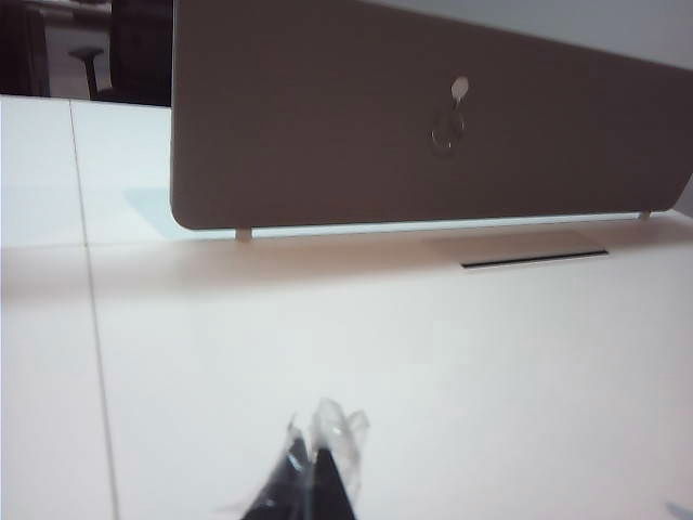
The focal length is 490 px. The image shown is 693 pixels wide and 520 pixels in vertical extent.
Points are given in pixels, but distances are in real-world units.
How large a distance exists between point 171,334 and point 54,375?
108mm

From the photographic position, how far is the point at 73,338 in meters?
0.474

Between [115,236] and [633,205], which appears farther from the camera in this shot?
[633,205]

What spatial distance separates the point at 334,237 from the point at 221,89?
28.8 cm

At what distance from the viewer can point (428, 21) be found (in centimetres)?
65.8

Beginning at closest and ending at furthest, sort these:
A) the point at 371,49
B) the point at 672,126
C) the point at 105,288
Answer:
1. the point at 105,288
2. the point at 371,49
3. the point at 672,126

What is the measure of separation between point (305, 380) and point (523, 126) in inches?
23.40

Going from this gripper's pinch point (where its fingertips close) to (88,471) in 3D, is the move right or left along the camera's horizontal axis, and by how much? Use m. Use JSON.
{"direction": "left", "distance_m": 0.185}

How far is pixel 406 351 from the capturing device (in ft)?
1.831

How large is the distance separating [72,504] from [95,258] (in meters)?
0.340

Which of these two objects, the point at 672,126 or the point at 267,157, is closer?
the point at 267,157

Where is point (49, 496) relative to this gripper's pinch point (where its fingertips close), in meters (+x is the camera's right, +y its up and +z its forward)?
(-0.200, -0.123, 0.240)

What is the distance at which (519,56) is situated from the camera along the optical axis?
2.479 feet

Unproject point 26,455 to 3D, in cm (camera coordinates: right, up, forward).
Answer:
(-24.0, -14.2, 35.8)

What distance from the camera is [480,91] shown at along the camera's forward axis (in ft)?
2.482

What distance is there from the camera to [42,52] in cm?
283.8

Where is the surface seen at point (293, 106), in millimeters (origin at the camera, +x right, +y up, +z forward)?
(-79, 198, 630)

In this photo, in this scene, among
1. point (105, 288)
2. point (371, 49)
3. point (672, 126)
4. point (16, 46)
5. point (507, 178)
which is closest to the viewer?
point (105, 288)

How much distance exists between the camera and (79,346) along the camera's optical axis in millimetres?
467

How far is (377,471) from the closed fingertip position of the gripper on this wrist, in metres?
0.342

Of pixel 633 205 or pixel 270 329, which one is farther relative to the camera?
pixel 633 205

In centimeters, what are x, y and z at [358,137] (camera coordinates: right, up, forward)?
(0.5, 17.7, 69.9)

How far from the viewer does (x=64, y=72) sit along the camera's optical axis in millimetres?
2913

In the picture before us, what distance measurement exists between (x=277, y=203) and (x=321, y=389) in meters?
0.310

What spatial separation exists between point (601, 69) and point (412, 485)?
0.778 metres

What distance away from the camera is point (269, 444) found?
41.0 cm

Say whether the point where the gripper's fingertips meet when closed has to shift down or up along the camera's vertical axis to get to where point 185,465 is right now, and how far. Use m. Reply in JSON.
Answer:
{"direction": "down", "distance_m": 0.118}
